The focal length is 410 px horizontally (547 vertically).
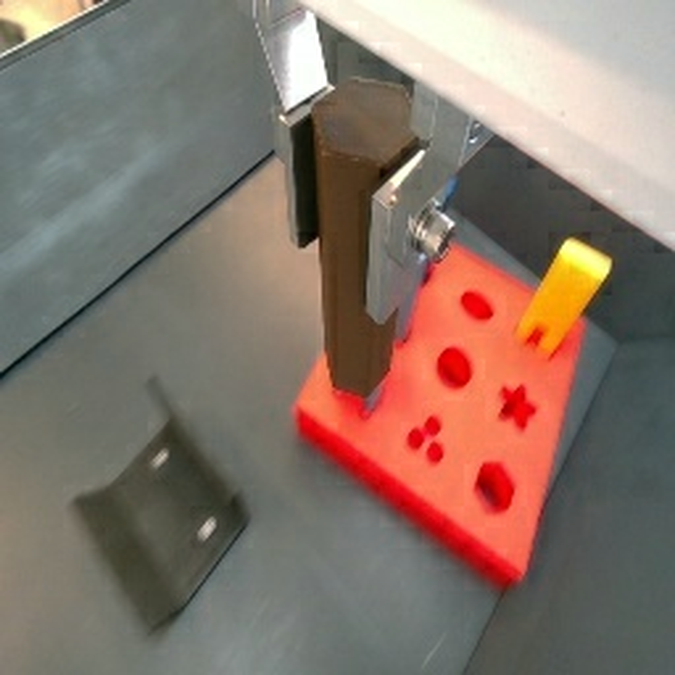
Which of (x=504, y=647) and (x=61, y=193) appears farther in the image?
(x=61, y=193)

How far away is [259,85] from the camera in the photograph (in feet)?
1.99

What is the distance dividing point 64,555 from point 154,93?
41.7cm

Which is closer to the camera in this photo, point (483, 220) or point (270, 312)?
point (270, 312)

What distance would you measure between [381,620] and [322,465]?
122mm

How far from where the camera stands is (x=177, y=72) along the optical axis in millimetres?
543

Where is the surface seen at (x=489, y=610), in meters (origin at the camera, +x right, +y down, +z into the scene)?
(0.147, 0.189, 0.377)

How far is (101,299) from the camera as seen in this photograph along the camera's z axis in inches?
19.92

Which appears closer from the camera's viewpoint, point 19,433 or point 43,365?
point 19,433

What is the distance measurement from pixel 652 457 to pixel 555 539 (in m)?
0.11

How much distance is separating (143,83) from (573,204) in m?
0.54

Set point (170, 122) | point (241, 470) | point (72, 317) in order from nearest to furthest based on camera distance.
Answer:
point (241, 470)
point (72, 317)
point (170, 122)

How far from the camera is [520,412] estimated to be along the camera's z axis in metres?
0.41

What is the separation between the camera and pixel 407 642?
1.195ft

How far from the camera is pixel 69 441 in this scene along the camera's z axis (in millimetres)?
431

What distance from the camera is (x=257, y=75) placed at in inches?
23.69

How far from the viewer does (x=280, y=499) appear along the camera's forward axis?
413 mm

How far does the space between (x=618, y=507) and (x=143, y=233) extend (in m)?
0.57

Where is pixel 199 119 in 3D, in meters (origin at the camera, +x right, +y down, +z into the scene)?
(-0.179, -0.223, 0.559)

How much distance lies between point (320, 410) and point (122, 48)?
42.0cm

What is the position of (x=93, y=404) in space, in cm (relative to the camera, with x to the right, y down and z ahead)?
(-25.9, 5.6, 44.8)

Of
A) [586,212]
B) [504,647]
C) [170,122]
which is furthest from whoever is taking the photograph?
[170,122]

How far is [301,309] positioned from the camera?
0.51 m
